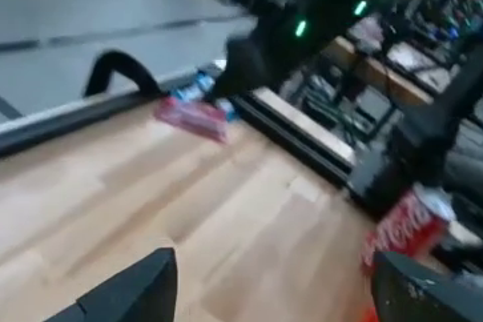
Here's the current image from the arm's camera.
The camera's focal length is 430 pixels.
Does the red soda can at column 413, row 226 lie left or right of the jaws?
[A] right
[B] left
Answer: [A]
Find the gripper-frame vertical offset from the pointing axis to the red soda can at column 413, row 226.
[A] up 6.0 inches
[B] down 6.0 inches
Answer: [B]
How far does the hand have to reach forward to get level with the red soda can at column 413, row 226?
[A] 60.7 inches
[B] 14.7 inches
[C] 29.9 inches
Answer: [B]
